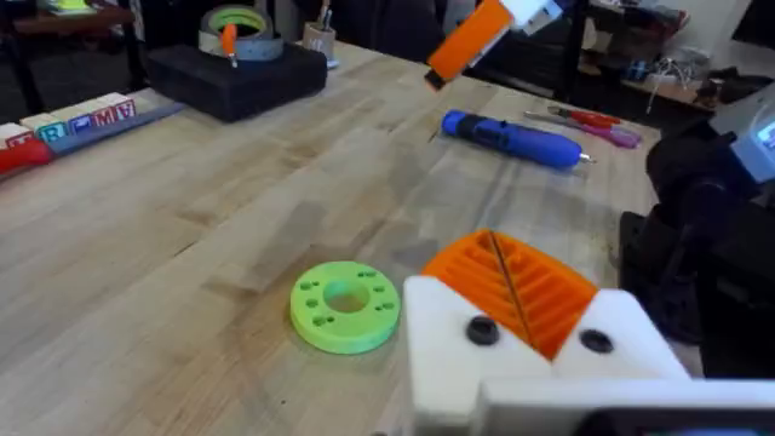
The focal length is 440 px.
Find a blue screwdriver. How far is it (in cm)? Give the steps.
Location: (515, 137)
Edges: (442, 117), (581, 159)
Apparent size = √((581 − 442)² + (159 − 117)²) = 145 px
Actual size ≈ 20.9 cm
Depth = focal length × actual size / apparent size = 440 × 20.9 / 145 = 63.4 cm
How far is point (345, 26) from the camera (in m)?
1.674
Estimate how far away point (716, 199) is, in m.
0.370
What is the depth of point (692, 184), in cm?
38.1
